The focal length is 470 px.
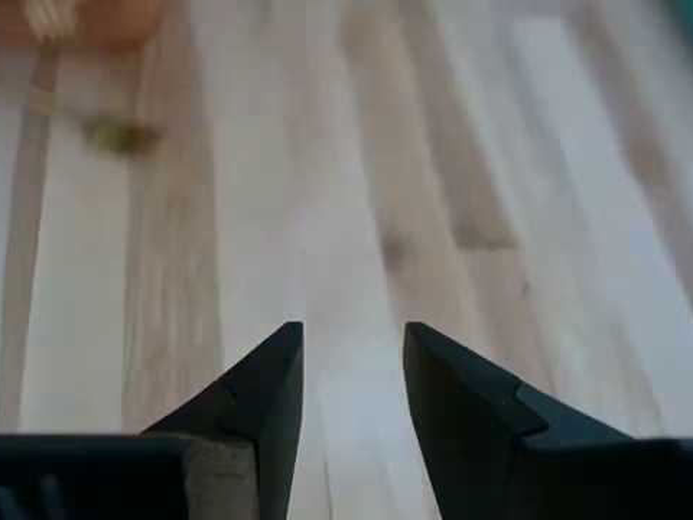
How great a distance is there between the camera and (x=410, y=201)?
0.277 meters

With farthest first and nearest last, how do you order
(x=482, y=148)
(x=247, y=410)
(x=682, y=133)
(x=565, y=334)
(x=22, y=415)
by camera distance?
(x=682, y=133) > (x=482, y=148) > (x=565, y=334) > (x=22, y=415) > (x=247, y=410)

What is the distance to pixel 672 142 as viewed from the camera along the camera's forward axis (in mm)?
331

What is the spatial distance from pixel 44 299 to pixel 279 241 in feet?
0.393

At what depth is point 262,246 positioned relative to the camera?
0.819 feet

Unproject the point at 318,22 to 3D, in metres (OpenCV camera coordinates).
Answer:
(-0.020, -0.165, 0.324)

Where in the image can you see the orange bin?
(16, 15)

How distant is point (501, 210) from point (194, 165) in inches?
7.15

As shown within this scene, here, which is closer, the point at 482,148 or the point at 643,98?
the point at 482,148

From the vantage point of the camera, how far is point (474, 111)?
0.313m

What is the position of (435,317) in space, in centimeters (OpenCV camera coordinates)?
(4.6, 3.0, 25.0)

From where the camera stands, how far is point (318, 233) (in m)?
0.259

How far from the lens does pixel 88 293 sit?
224mm

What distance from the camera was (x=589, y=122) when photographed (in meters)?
0.326

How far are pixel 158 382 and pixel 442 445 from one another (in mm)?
168

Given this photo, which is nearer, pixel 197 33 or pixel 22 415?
pixel 22 415

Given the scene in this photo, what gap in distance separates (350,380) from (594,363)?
0.131m

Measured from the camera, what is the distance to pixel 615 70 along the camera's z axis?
35.2cm
